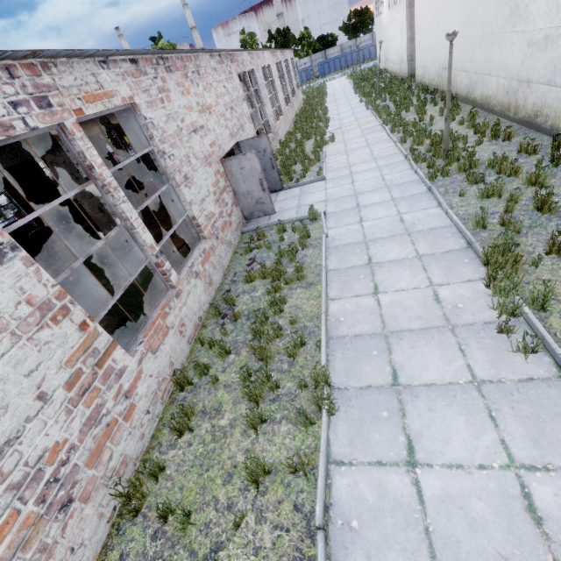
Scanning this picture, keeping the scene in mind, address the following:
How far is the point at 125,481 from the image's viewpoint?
403 cm

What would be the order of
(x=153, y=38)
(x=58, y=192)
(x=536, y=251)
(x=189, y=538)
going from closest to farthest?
(x=189, y=538), (x=536, y=251), (x=58, y=192), (x=153, y=38)

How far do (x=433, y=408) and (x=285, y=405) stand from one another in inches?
80.7

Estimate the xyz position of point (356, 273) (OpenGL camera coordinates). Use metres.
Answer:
(1.68, 0.15, -6.22)

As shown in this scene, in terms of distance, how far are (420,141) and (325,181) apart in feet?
12.9

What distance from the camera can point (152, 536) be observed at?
3.50 meters

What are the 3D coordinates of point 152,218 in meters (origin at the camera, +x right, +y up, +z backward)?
(-6.25, 3.03, -13.75)

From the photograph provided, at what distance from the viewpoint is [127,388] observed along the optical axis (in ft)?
14.1

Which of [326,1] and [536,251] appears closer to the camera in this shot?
[536,251]

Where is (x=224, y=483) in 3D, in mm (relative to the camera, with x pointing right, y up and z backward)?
(-739, -2693, -3723)

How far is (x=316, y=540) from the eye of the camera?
2.93m

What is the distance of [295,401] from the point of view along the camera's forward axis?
14.2ft

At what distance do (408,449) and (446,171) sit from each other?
7.97m

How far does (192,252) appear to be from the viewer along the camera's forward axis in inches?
269

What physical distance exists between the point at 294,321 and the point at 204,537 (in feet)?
11.0

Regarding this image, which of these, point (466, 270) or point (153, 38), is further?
point (153, 38)

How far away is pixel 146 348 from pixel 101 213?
17.6 feet

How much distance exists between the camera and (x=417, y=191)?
8.27 metres

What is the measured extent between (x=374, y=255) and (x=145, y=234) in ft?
16.0

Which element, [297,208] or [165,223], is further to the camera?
[165,223]

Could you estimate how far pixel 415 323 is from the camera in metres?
4.77

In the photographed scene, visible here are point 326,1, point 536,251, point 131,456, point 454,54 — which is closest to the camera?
point 131,456

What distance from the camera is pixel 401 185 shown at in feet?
29.1
